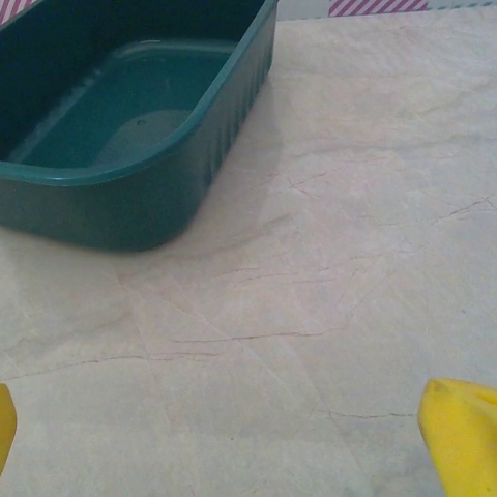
how much to move the arm left or right and up or down so it lines up with the teal bin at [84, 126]
Roughly is fine.
Answer: 4 inches to the left, 1 inch up.
